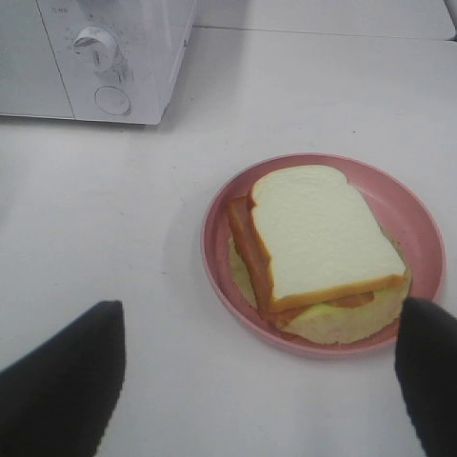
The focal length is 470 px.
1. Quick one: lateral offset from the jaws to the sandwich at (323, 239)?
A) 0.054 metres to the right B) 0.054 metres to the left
A)
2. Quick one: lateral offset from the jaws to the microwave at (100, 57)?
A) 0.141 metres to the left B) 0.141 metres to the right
A)
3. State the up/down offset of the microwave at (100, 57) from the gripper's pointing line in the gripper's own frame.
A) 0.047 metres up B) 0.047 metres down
A)
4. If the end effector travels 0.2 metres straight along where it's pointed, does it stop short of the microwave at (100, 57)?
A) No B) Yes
B)
